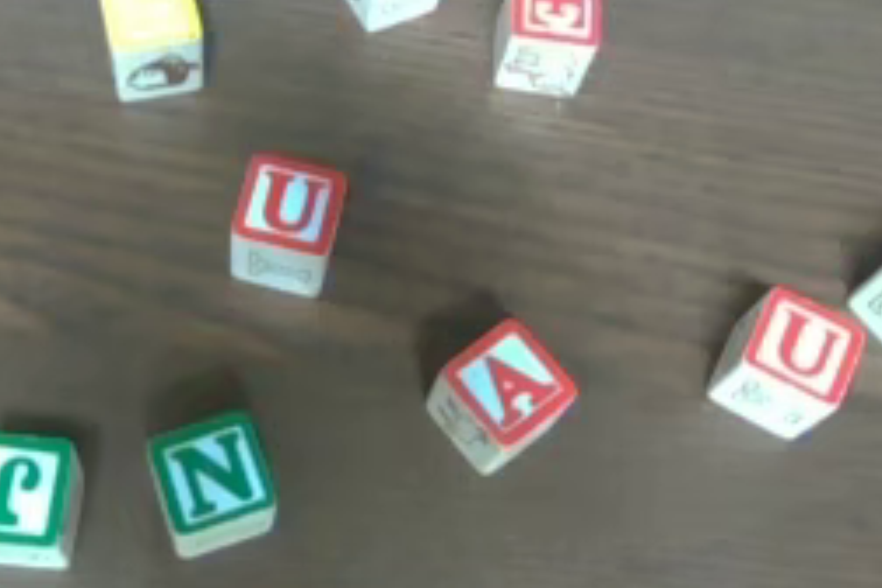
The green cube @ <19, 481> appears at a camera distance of 30.6cm.
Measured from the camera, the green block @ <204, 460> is 31.1cm away.
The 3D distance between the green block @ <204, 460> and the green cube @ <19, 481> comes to 5.0cm.
